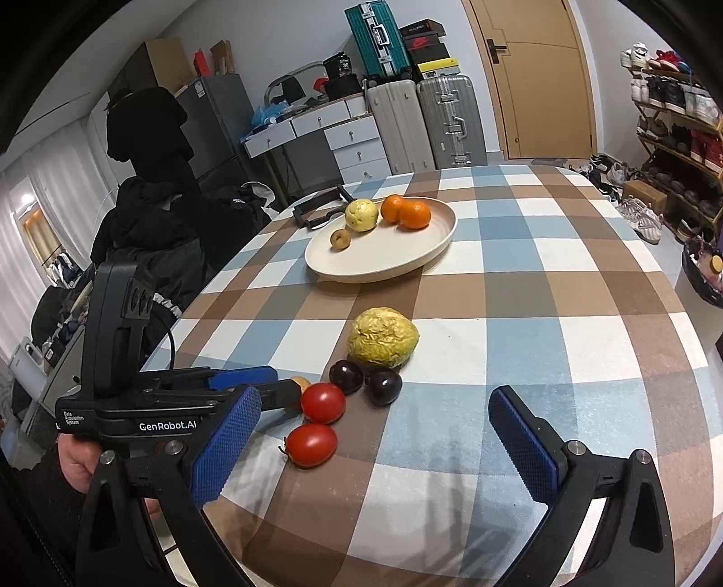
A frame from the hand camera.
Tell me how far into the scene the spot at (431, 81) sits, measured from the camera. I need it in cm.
roughly 132.3 cm
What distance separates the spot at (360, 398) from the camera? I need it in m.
roughly 0.219 m
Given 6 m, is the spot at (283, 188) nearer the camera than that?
yes
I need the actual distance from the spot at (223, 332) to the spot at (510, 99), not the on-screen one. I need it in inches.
roughly 109.7 in
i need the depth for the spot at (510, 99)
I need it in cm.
roughly 172.1 cm
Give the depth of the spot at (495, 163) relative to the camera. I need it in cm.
roughly 207.2 cm
